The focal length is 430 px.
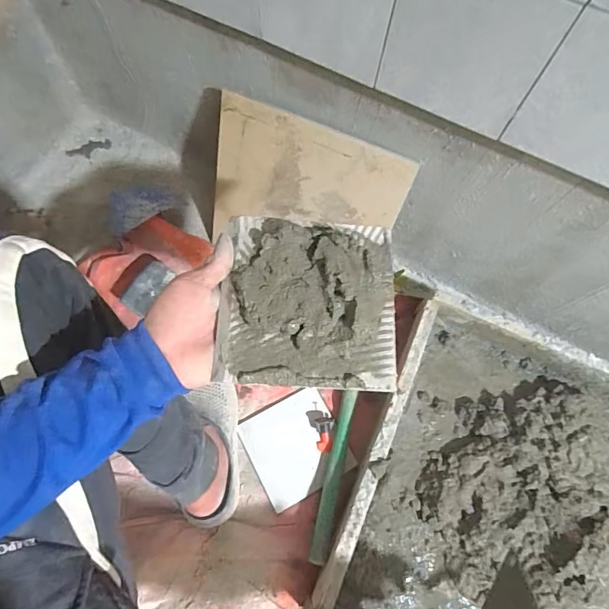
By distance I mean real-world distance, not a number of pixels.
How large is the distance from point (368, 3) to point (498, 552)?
2.398 ft

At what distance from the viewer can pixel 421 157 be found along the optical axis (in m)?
0.579

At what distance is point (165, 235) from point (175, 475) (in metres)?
0.397

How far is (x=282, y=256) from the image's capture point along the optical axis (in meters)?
0.365

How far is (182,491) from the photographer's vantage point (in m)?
0.571

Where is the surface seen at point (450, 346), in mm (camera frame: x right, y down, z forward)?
(257, 75, 755)

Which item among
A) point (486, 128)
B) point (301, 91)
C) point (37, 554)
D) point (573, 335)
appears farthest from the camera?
point (573, 335)

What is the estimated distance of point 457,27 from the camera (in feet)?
1.277

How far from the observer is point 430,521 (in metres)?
0.652

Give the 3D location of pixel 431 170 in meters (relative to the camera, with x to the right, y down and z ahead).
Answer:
(0.174, -0.184, 0.590)

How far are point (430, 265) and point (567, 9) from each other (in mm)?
472

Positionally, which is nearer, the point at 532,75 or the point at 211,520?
the point at 532,75

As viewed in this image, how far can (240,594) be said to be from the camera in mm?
631

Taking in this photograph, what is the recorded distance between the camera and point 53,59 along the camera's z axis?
0.783 m

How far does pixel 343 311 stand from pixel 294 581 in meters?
0.498

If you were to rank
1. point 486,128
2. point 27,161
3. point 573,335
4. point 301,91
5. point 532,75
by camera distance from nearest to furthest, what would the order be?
1. point 532,75
2. point 486,128
3. point 301,91
4. point 573,335
5. point 27,161

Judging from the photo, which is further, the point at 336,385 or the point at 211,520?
the point at 211,520

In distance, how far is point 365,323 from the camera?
349 mm

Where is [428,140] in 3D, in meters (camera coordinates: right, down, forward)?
(0.157, -0.208, 0.546)

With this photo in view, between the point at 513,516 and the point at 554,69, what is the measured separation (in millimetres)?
604

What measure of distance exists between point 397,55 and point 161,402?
1.346 feet

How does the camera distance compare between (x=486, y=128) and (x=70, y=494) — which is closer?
(x=70, y=494)

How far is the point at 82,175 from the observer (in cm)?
88.0
